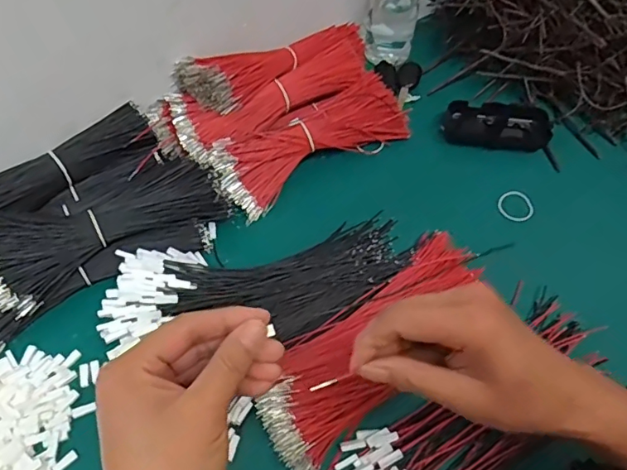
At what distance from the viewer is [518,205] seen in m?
0.57

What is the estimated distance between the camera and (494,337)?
28.1 cm

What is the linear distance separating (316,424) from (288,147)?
0.908 ft

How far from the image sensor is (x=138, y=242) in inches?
18.79

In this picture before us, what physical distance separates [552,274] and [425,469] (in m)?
0.48

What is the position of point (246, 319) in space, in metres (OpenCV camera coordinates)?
(-0.036, 0.045, 0.276)

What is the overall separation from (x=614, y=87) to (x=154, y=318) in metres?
0.55

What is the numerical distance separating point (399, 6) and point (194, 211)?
1.234 feet

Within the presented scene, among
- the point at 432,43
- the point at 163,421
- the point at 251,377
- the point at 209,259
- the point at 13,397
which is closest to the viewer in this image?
the point at 163,421

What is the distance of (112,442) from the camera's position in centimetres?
23.2

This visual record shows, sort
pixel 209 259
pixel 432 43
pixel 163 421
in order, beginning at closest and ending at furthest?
pixel 163 421 < pixel 209 259 < pixel 432 43

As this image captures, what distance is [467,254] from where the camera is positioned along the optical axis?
0.49 meters

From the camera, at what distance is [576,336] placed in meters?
0.47

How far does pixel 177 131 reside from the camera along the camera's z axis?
0.54 metres

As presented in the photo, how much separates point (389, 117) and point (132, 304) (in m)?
0.34

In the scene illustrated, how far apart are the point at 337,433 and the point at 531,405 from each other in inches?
6.75

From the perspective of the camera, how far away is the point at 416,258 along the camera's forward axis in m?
0.49

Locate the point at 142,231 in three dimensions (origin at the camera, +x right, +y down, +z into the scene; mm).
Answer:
(-161, -3, 480)

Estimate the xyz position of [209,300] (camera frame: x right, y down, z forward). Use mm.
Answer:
(-92, 58, 454)

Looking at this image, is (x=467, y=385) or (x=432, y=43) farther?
(x=432, y=43)

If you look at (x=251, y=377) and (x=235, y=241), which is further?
(x=235, y=241)

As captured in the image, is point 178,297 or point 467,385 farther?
point 178,297

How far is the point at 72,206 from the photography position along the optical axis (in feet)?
1.69
